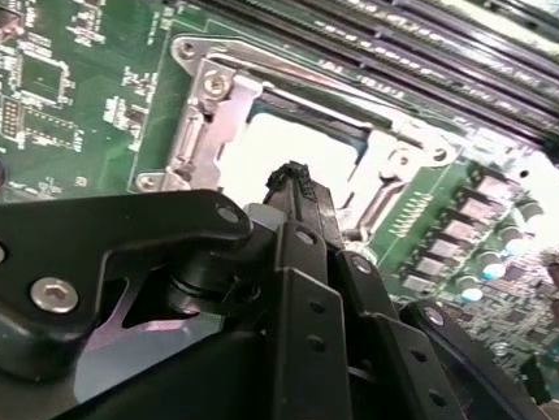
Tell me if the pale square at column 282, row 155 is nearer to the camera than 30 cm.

yes

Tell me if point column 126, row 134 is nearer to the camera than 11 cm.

no

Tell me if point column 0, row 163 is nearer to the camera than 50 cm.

yes

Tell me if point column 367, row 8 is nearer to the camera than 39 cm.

yes

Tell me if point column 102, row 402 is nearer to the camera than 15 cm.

yes

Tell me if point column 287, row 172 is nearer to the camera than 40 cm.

yes

